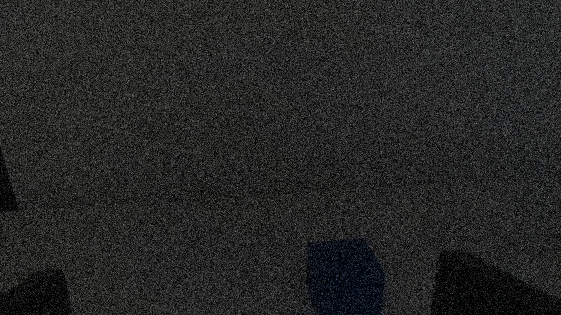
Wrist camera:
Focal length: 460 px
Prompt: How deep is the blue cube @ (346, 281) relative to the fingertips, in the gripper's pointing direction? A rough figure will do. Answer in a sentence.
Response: Moving straight along its axis, the tool tip reaches the level of the blue cube @ (346, 281) after 20 centimetres.

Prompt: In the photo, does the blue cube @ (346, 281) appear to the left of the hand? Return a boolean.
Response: False

